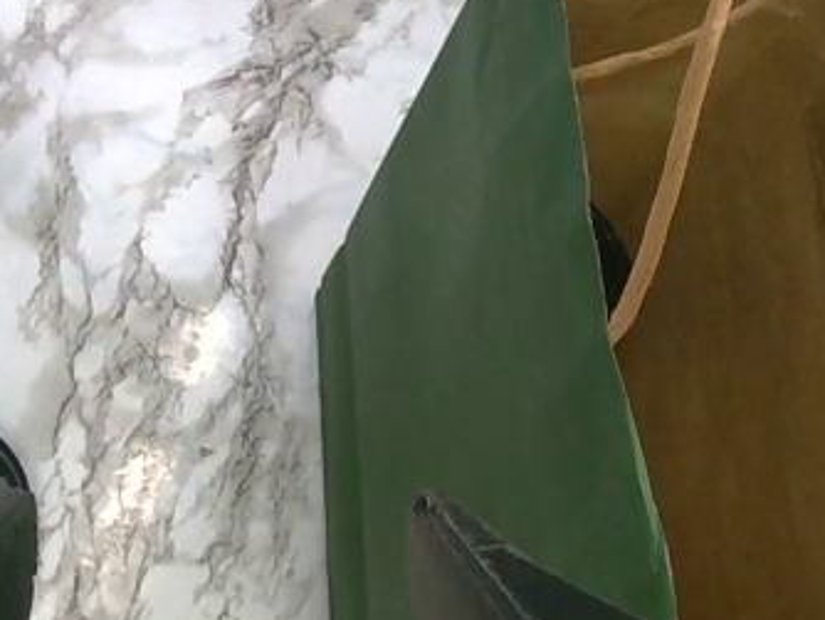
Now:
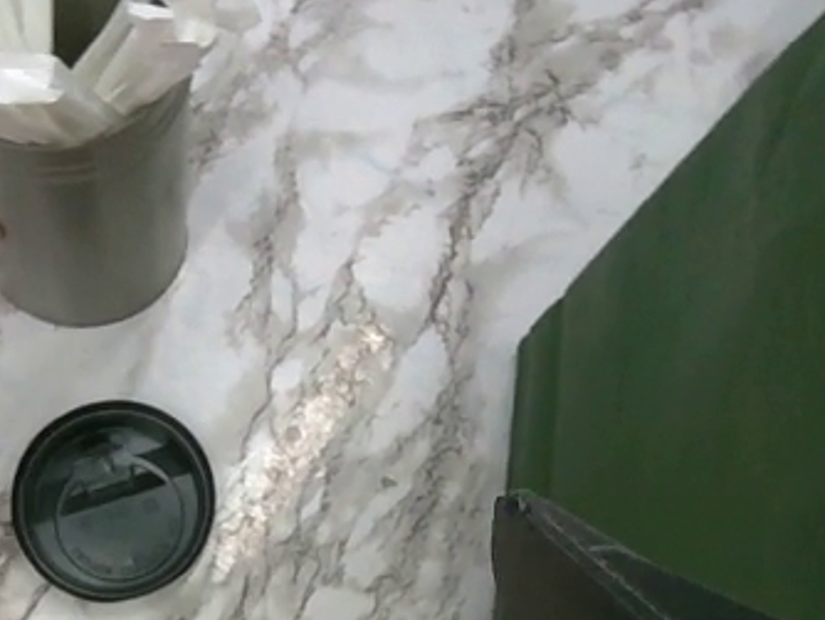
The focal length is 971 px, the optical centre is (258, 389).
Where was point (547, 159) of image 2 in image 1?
[318, 113]
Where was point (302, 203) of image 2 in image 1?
[81, 188]
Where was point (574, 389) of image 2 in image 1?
[362, 329]
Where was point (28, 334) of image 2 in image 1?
out of view
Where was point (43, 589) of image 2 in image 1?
out of view
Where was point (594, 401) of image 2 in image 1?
[378, 337]
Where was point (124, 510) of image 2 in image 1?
out of view
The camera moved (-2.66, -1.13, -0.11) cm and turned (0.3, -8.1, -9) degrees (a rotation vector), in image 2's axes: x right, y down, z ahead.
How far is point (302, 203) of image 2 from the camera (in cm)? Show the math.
Match in image 1: (81, 188)
Lens distortion: small
Without the rotation = (81, 188) rotated by (-0.3, 8.1, 9) degrees = (252, 182)
Disparity in x = 252 - 302 = -50 px
Pixels from centre = 252 - 258 = -6 px
Depth = (focal length * move right - pixels from centre * move ahead) / disparity = (971 * (-2.66) - (-6) * (-0.11)) / (-50) = (-2582.86 - 0.66) / (-50) = -2583.52 / (-50) = 51.7 cm
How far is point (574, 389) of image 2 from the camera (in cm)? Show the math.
Match in image 1: (362, 329)
Lens distortion: small
Without the rotation = (362, 329) rotated by (-0.3, 8.1, 9) degrees = (511, 361)
Disparity in x = 511 - 574 = -63 px
Pixels from centre = 511 - 258 = 253 px
Depth = (focal length * move right - pixels from centre * move ahead) / disparity = (971 * (-2.66) - 253 * (-0.11)) / (-63) = (-2582.86 - (-27.83)) / (-63) = -2555.03 / (-63) = 40.6 cm
